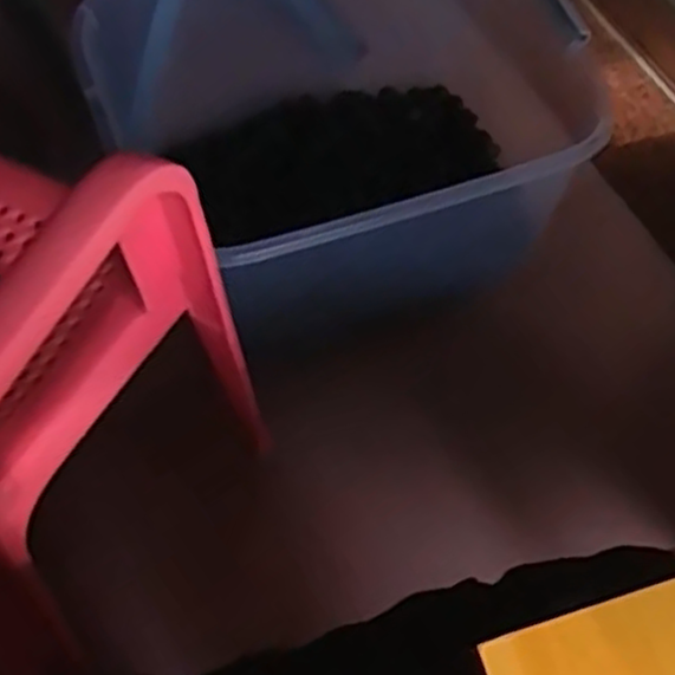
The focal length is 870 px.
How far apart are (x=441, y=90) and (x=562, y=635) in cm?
86.4

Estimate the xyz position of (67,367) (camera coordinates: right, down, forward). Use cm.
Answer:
(-19.0, 2.3, 63.9)

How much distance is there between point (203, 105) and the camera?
106.2cm

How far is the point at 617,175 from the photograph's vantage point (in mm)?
1168

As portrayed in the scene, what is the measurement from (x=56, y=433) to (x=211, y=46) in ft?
1.79

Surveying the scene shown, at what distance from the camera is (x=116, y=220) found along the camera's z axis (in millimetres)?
472

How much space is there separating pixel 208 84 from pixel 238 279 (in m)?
0.36

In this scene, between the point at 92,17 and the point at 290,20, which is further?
the point at 290,20

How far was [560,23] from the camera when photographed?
35.05 inches

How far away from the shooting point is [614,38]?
121.0 cm

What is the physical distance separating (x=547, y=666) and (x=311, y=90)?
877mm

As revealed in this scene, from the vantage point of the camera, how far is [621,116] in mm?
1175

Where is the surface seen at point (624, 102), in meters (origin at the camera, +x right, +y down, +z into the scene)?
(0.385, -0.311, 1.179)

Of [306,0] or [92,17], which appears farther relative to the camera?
[306,0]

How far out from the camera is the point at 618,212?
1038 millimetres

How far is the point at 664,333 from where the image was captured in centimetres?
104.6

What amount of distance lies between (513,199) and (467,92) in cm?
32.9

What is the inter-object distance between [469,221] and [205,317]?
28.0 centimetres

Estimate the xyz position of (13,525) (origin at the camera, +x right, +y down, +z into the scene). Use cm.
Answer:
(-22.3, 13.2, 61.5)

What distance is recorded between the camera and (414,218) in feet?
2.60
